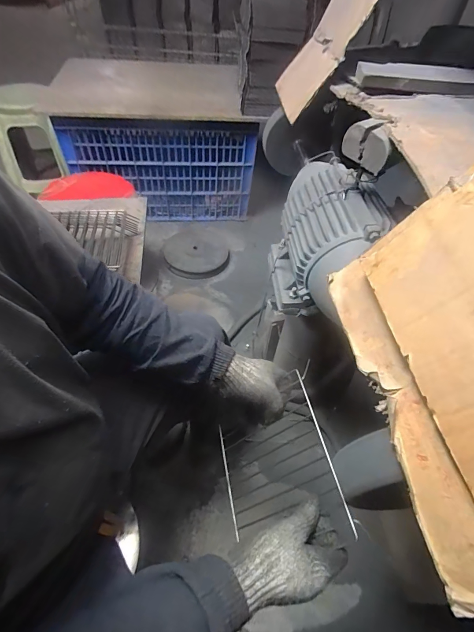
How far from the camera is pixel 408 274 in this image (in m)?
0.358

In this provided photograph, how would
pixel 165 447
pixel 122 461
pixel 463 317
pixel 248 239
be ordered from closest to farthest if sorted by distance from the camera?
pixel 463 317, pixel 122 461, pixel 165 447, pixel 248 239

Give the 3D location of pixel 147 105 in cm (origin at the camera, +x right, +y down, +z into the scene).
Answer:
(-35.6, -83.4, 133.8)

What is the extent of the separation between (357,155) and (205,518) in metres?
0.923

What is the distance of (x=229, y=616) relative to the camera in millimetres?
336

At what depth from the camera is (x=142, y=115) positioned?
1331 millimetres

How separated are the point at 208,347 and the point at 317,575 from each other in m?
0.307

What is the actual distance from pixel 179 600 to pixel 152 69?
205.5 cm

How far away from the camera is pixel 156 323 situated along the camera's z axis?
0.492 metres

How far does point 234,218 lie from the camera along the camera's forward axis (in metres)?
1.726

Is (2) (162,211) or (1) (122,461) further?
(2) (162,211)

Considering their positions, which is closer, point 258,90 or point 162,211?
point 258,90

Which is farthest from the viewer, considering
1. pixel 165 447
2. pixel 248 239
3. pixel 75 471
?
pixel 248 239

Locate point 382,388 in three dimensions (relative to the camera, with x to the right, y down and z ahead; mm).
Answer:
(155, 77, 359)

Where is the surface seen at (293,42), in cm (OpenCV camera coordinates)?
(19.8, -95.8, 118.1)

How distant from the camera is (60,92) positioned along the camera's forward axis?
137.0cm

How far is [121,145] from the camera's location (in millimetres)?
1416

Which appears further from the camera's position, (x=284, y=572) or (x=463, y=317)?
(x=284, y=572)

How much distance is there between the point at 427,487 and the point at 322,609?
0.750 m

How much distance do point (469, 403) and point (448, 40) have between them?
0.995m

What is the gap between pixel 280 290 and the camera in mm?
738

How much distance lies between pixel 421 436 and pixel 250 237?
1383 mm

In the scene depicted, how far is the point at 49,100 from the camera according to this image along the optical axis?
4.314 ft
